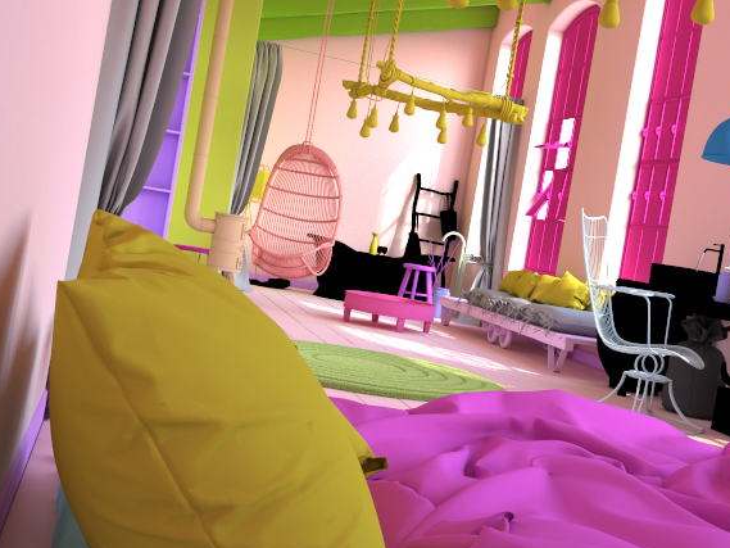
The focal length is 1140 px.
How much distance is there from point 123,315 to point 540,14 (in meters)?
12.5

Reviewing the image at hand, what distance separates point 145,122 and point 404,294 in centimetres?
946

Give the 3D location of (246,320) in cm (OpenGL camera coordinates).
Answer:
(-17, -7, -168)

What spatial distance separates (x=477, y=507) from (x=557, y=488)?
1.12ft

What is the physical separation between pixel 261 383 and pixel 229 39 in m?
10.1

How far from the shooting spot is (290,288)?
14.6m

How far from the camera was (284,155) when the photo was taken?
36.5 feet

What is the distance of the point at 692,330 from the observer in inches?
302

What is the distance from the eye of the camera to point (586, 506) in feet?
7.75

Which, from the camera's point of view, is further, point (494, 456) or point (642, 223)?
point (642, 223)

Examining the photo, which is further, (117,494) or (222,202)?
(222,202)

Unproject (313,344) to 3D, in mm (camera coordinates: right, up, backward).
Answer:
(-346, -479, -7771)

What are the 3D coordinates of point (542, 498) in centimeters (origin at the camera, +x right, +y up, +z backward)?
(38, -48, -241)

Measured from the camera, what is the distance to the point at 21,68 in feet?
5.65

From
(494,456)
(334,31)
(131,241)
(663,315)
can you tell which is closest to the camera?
(131,241)

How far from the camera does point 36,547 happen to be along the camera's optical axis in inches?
109

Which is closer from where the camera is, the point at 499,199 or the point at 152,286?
the point at 152,286

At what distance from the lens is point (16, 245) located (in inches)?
83.4

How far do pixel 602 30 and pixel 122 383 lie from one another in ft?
34.9

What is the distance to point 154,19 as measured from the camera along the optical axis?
4.54m

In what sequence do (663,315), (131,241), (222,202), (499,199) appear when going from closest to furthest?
(131,241) < (663,315) < (222,202) < (499,199)

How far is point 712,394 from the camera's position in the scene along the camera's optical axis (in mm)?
7547

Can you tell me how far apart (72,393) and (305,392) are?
0.38 metres
